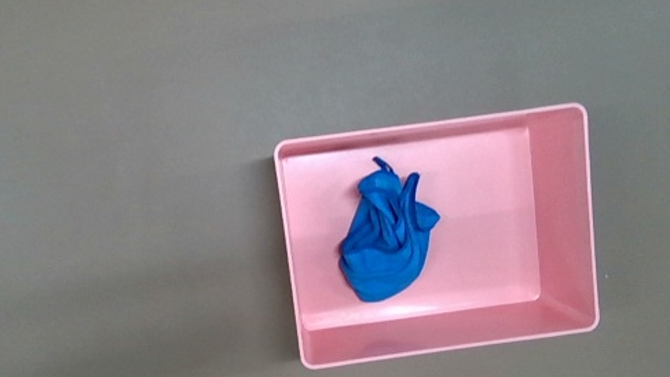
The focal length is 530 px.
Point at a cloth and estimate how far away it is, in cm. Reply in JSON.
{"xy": [383, 249], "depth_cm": 61.7}
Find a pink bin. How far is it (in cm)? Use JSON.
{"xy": [508, 274], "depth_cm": 64.9}
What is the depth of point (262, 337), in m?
0.655
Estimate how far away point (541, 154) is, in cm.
61.4
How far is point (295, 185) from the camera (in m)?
0.634
